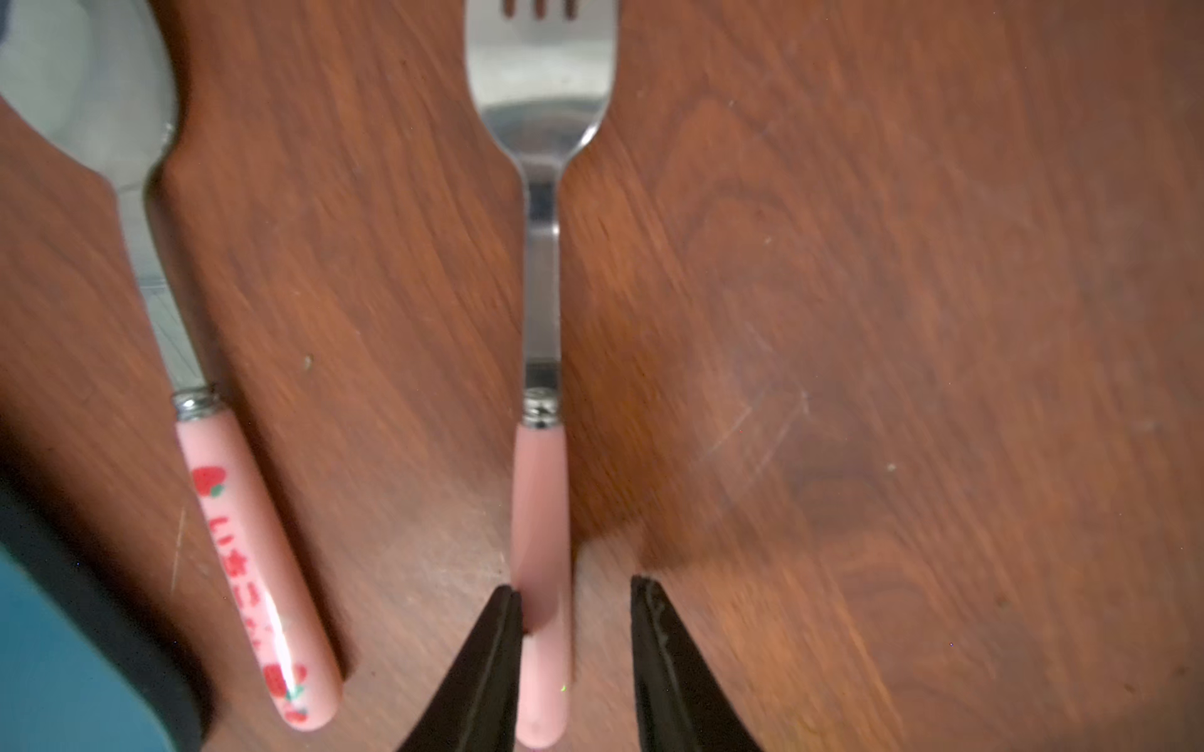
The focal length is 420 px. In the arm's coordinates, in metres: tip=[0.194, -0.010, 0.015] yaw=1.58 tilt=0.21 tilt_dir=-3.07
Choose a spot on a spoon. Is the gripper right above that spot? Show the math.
Spoon: pixel (85, 69)
Where the gripper would land: (585, 586)
Gap right in the image ≈ -0.086 m
Gap up in the image ≈ 0.101 m
Image right, in the arm's axes = (cos(yaw), sin(yaw)) = (cos(1.58), sin(1.58)) = (-0.009, 1.000)
Image up, in the arm's axes = (-sin(yaw), cos(yaw)) = (-1.000, -0.009)
Move = gap right · image right + gap up · image up = -0.086 · (-0.009, 1.000) + 0.101 · (-1.000, -0.009) = (-0.100, -0.087) m
Goal = tip + move = (0.194, -0.010) + (-0.100, -0.087) = (0.094, -0.097) m
Distance to move = √((-0.100)² + (-0.087)²) = 0.133 m
Lined up (within 0.02 m)? 0.133 ≥ 0.02, so no
